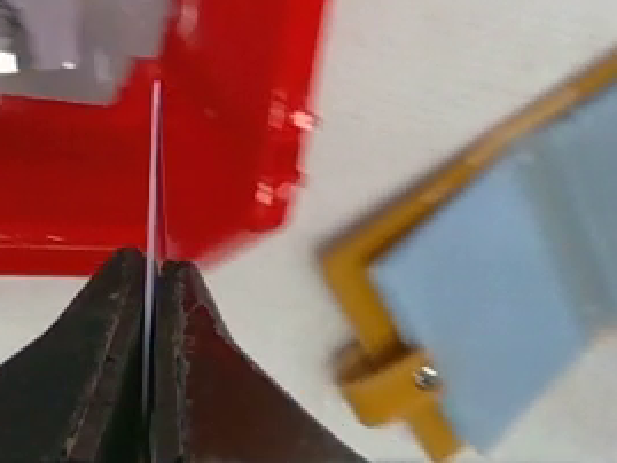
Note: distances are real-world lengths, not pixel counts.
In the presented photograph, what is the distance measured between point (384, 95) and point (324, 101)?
20mm

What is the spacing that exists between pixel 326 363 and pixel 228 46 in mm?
149

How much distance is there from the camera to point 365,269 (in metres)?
0.32

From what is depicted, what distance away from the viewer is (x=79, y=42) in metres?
0.25

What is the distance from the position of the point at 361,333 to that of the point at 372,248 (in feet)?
0.10

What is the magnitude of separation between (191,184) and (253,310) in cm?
9.0

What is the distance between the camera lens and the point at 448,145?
325 millimetres

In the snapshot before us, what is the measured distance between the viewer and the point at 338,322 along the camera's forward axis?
0.34 metres

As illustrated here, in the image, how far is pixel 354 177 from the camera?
317 millimetres

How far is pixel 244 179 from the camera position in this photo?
21.9 centimetres

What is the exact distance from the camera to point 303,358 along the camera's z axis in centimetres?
34.3

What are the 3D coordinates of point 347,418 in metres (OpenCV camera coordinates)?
(0.013, 0.066, 0.363)

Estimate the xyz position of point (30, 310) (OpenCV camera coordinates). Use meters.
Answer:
(-0.084, 0.024, 0.296)

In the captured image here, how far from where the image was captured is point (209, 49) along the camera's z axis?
239 mm

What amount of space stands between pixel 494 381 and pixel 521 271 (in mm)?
40

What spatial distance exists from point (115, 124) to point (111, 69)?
0.02m

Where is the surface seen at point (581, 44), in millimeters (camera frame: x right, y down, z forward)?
(87, -60, 328)

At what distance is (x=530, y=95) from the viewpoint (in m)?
0.33
